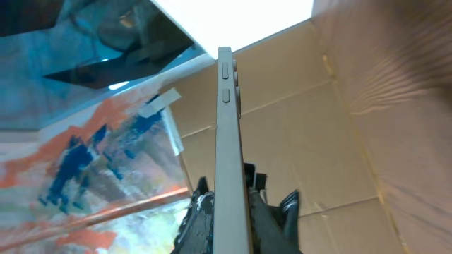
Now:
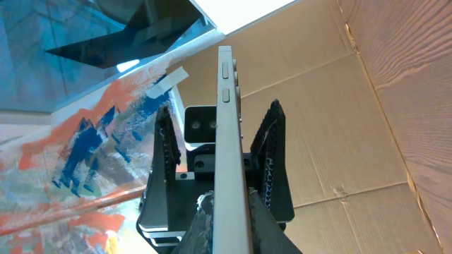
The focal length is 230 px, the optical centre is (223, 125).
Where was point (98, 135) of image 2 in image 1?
[89, 152]
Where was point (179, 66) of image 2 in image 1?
[171, 87]
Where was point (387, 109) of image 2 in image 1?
[360, 132]
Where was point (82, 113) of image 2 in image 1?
[71, 131]
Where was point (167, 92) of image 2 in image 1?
[160, 112]
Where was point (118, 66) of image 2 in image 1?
[109, 86]
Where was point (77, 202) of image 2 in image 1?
[65, 220]
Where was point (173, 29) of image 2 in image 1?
[166, 54]
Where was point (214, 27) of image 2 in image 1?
[204, 51]
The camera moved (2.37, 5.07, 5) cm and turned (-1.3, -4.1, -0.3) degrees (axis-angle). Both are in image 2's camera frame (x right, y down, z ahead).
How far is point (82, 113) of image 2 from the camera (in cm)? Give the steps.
In image 1: (71, 131)
Lens distortion: small
Corrected for the turn = (71, 131) rotated by (1.3, 4.1, 0.3) degrees = (94, 125)
Disparity in x = 94 - 82 = 12 px
Pixels from centre = 94 - 223 = -129 px
Depth = (focal length * move right - pixels from centre * move ahead) / disparity = (230 * 2.37 - (-129) * 5) / 12 = (545.1 - (-645)) / 12 = 1190.1 / 12 = 99.2 cm
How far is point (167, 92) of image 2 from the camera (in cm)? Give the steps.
In image 1: (160, 112)
Lens distortion: small
Corrected for the turn = (160, 112) rotated by (1.3, 4.1, 0.3) degrees = (177, 107)
Disparity in y = 107 - 92 = 15 px
Pixels from centre = 107 - 125 = -18 px
Depth = (focal length * move down - pixels from centre * move ahead) / disparity = (230 * 5.07 - (-18) * 5) / 15 = (1166.1 - (-90)) / 15 = 1256.1 / 15 = 83.7 cm
